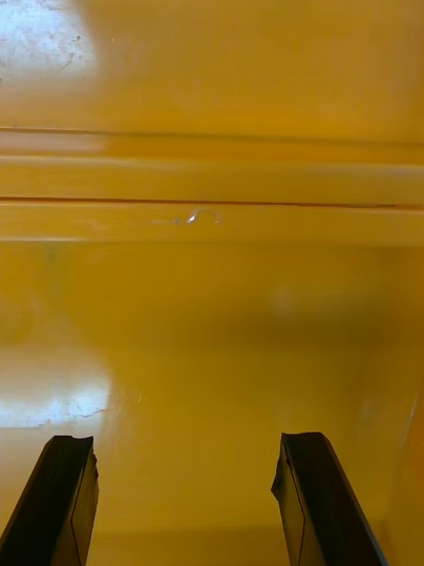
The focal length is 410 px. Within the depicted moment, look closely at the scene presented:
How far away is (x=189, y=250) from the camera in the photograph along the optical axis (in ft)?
0.718

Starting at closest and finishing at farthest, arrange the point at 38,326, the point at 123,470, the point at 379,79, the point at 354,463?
1. the point at 379,79
2. the point at 38,326
3. the point at 123,470
4. the point at 354,463

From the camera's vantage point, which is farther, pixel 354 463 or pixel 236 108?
pixel 354 463

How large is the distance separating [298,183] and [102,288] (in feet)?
0.402

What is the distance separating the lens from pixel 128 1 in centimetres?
17.2

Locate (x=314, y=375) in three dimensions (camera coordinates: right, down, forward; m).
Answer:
(0.062, 0.056, 0.260)

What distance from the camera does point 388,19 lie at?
0.187 m

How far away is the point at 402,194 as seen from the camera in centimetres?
15.4

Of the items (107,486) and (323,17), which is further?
(107,486)

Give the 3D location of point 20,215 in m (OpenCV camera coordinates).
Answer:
(-0.068, -0.024, 0.141)

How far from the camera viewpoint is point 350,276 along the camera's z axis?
9.29 inches

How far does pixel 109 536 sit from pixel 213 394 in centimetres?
13.4

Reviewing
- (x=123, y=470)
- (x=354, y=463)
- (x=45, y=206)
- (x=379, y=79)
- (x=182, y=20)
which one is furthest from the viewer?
(x=354, y=463)

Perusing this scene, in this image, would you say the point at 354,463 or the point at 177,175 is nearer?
the point at 177,175

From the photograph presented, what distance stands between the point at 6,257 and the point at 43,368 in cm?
6.8

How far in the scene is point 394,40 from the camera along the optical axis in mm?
191

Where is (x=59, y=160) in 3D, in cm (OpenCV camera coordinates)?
(-5.2, -4.2, 13.6)

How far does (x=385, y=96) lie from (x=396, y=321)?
0.128 metres

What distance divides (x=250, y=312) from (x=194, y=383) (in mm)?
56

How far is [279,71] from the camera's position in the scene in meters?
0.191

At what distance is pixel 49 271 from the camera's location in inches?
8.43

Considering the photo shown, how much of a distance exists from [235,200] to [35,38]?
0.121m

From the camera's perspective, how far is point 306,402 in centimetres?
26.7
